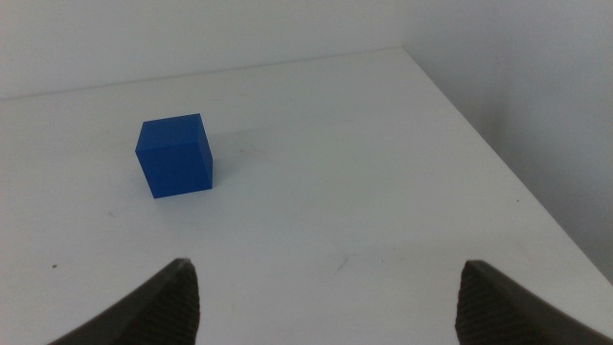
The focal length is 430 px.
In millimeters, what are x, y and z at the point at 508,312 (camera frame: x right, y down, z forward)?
(44, 29, 93)

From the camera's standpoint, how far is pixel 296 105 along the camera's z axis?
50.9cm

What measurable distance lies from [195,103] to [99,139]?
0.121m

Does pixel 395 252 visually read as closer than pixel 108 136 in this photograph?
Yes

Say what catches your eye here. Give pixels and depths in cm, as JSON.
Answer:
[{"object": "blue cube", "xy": [174, 154], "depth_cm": 36.1}]

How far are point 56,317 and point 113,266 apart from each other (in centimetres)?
4.9

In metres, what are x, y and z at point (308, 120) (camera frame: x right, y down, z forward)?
(0.010, -0.060, 0.478)

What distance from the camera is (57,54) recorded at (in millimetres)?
585

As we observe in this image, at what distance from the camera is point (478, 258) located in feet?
0.972

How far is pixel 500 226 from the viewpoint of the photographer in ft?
1.044

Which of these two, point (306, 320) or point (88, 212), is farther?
point (88, 212)

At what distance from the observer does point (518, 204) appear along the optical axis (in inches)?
13.23

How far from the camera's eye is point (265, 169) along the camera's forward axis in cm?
40.9

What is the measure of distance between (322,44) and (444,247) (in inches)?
15.48

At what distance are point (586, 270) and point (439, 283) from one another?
0.094 m

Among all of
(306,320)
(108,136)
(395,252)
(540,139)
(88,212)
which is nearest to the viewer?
(306,320)

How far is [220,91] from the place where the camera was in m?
0.564

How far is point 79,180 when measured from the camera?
42.1cm
